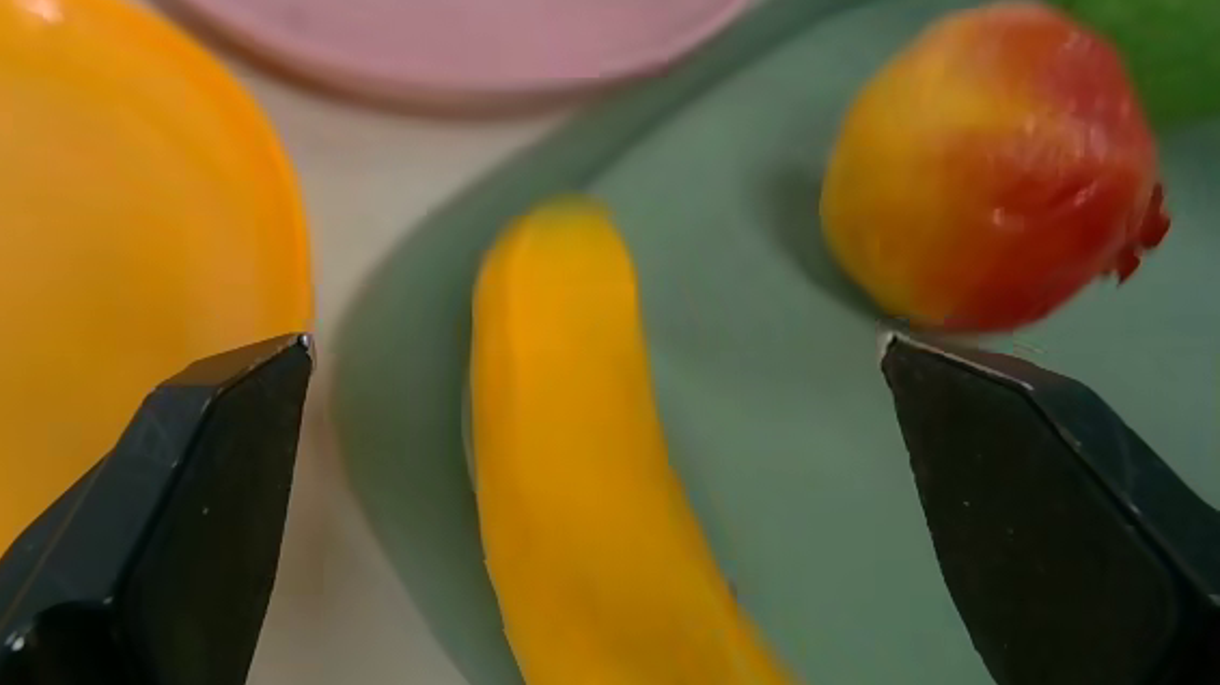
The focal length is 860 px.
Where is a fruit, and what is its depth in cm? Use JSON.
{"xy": [992, 179], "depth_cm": 16.6}
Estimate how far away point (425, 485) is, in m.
0.169
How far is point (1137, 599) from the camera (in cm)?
6.3
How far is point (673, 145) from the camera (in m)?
0.227
